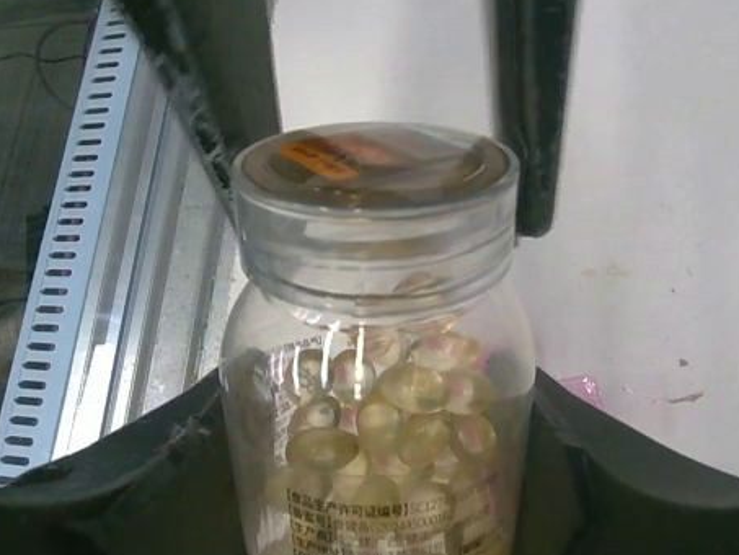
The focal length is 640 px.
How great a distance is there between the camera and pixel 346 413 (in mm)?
84

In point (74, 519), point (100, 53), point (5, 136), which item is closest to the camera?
point (74, 519)

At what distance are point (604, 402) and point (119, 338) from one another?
0.851ft

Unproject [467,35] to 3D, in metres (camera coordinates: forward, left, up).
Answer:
(0.367, -0.057, 0.140)

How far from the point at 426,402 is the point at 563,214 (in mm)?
262

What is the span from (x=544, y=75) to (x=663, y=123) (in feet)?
0.91

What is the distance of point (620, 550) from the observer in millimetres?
65

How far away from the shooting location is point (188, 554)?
0.285 feet

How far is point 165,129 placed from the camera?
395 millimetres

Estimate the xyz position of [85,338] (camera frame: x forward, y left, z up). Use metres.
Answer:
(0.362, 0.161, -0.035)

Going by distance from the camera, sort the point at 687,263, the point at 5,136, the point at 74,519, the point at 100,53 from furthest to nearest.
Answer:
1. the point at 5,136
2. the point at 100,53
3. the point at 687,263
4. the point at 74,519

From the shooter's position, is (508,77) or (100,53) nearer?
(508,77)

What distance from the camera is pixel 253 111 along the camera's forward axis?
109 millimetres

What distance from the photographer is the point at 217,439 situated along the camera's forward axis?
0.10m

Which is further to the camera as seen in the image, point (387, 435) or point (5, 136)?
point (5, 136)

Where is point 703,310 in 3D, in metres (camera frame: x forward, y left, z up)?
(0.296, -0.159, -0.016)

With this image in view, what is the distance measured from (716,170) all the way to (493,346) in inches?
11.17

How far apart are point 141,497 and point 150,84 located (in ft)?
1.26

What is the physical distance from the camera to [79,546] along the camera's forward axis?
2.23 inches

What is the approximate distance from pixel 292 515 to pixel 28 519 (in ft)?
0.16

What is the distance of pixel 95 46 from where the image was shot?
0.43 m

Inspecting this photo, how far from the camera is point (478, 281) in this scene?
8.2 cm

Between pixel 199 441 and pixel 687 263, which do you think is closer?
pixel 199 441
